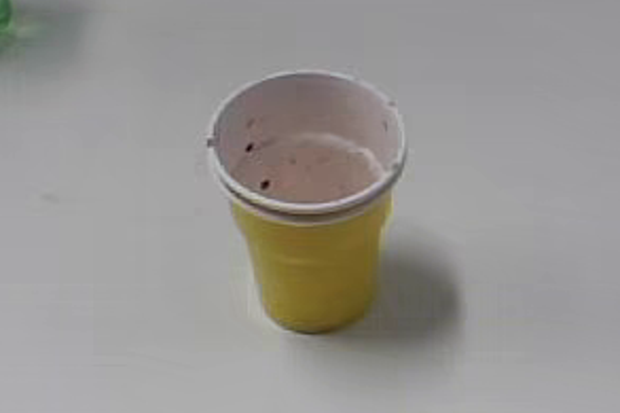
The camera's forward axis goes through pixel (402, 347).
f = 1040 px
Q1. Give the cup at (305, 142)'s coordinates in the camera frame, in millimetres, with axes x right, y down, z forward.
A1. [-37, -78, 397]

